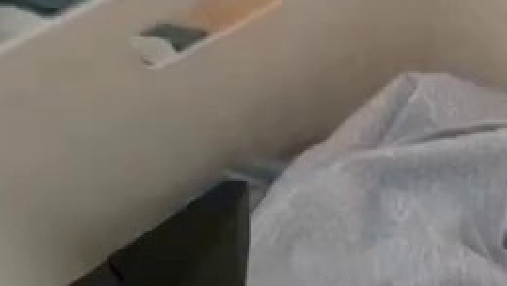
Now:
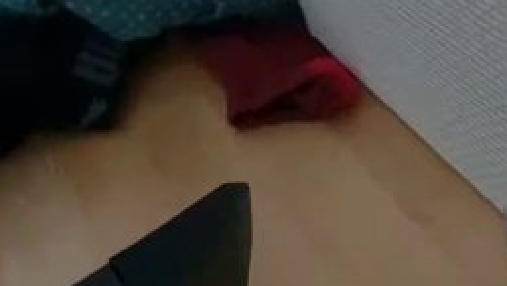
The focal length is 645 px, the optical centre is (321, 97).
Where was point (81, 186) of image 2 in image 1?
out of view
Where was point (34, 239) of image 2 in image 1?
out of view
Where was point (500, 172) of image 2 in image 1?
out of view
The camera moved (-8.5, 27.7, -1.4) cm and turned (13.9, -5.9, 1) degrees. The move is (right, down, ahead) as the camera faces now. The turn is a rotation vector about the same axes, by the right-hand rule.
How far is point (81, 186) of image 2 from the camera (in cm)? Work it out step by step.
In image 1: out of view, so can't triangulate
Depth ≈ 34.5 cm
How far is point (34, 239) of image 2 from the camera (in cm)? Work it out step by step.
In image 1: out of view, so can't triangulate
Depth ≈ 32.1 cm
